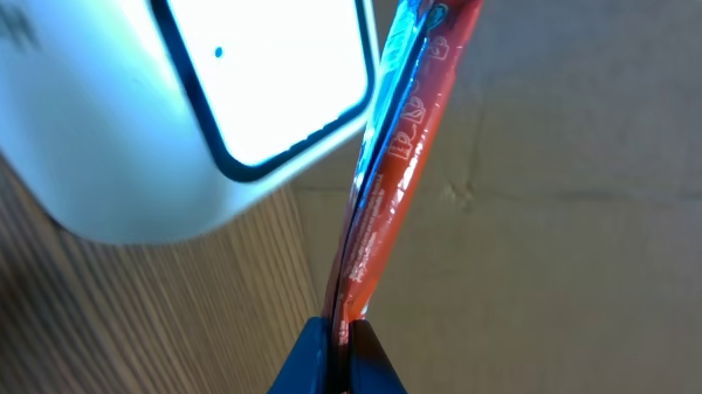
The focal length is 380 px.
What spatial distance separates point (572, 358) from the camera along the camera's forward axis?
0.855ft

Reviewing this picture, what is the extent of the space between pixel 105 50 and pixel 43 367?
0.112m

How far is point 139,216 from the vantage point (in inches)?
4.41

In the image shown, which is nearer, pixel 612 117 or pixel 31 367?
pixel 31 367

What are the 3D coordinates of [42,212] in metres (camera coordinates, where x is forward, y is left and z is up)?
(0.126, 0.105, -0.005)

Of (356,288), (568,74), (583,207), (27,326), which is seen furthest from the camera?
(583,207)

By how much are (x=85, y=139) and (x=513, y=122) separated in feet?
0.663

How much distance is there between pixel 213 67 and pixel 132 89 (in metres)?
0.023

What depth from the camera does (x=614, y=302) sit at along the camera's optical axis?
23.4cm

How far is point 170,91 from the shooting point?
10.0 centimetres

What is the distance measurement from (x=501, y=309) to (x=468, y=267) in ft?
0.127

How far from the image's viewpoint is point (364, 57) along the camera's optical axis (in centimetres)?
15.5

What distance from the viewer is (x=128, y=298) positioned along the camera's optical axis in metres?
0.155

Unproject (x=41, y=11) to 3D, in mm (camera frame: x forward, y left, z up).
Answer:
(85, 71, 43)

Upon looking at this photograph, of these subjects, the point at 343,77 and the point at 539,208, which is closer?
the point at 343,77

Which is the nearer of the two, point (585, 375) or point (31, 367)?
point (31, 367)

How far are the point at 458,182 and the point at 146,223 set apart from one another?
0.605 feet

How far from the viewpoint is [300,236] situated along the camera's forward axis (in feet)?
0.911

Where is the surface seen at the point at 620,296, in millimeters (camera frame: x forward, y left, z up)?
(231, -164, -60)

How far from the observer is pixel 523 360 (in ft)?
0.908

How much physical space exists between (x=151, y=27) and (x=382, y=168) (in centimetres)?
6.8

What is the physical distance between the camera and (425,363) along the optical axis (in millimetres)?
315

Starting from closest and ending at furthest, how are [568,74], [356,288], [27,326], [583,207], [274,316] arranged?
1. [356,288]
2. [27,326]
3. [568,74]
4. [583,207]
5. [274,316]
